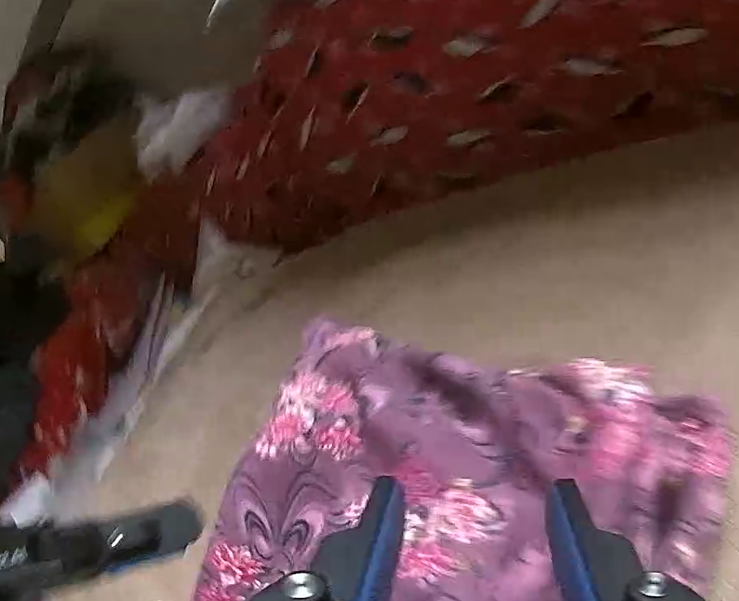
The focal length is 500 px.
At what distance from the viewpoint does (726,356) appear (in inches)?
6.58

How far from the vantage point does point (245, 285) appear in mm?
642

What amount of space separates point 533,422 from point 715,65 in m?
0.351

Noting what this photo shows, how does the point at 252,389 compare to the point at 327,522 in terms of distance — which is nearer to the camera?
the point at 327,522

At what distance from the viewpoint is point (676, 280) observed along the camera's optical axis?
0.216m

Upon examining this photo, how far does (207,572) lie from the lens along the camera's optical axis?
0.199 m

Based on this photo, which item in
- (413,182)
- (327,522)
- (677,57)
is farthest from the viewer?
(413,182)

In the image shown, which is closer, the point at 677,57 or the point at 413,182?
the point at 677,57

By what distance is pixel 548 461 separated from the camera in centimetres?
15.7

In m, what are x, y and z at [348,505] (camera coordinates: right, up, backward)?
(-0.011, -0.085, -0.197)

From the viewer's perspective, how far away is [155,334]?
0.761 m

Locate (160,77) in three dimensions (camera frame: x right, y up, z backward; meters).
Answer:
(-0.461, 0.475, -0.919)

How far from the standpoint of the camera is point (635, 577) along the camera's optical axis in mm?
65

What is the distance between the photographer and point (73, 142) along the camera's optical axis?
90.0 centimetres

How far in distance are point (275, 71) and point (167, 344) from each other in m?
0.439

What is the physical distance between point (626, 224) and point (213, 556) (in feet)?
0.959

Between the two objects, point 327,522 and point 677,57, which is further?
point 677,57

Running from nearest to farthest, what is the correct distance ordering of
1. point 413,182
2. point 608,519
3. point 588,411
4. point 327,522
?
point 608,519 < point 588,411 < point 327,522 < point 413,182

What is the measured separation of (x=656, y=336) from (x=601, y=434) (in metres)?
0.076

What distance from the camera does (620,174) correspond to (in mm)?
317

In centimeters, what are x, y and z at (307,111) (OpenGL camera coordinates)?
(-7.8, 21.5, -53.9)

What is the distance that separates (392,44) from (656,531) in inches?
17.91

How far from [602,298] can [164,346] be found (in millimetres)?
683
